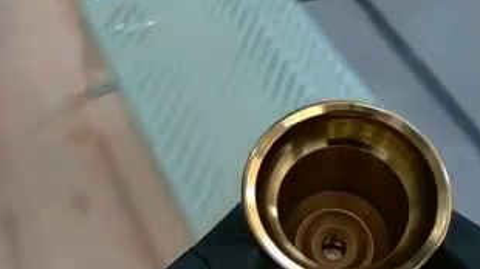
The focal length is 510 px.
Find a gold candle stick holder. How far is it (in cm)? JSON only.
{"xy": [347, 192], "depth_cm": 10.4}
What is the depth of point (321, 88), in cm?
49.3
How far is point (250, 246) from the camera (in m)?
0.076
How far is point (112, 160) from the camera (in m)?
0.544
